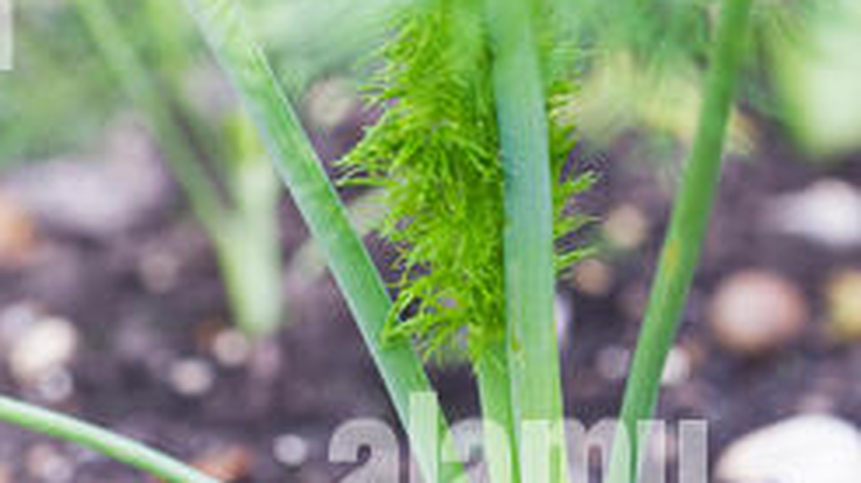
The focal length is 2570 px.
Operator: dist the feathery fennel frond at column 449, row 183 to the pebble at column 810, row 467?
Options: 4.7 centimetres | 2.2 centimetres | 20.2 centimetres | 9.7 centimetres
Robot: 20.2 centimetres
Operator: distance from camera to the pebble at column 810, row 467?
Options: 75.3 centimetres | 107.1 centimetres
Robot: 75.3 centimetres
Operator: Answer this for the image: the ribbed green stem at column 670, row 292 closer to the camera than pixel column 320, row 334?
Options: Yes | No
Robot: Yes
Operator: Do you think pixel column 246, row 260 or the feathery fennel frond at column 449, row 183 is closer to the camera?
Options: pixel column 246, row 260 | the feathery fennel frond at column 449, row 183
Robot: the feathery fennel frond at column 449, row 183
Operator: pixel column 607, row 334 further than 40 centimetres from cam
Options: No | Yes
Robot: Yes
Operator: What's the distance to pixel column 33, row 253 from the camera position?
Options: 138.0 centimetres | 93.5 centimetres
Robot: 93.5 centimetres
